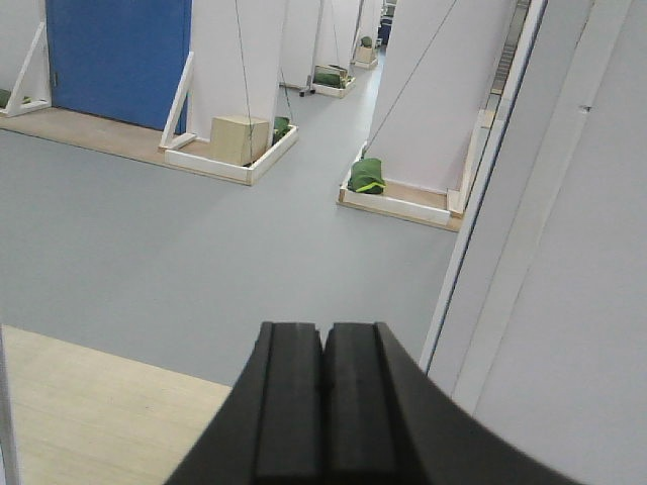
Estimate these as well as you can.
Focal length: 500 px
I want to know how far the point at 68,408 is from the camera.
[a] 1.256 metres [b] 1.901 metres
a
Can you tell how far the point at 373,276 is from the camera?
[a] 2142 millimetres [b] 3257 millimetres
a
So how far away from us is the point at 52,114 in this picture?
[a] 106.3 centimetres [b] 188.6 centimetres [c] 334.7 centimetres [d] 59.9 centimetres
c
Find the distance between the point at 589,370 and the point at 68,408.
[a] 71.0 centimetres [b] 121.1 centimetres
b
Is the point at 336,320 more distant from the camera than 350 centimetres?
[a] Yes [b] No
b
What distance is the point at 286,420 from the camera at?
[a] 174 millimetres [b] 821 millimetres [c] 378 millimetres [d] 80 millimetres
d
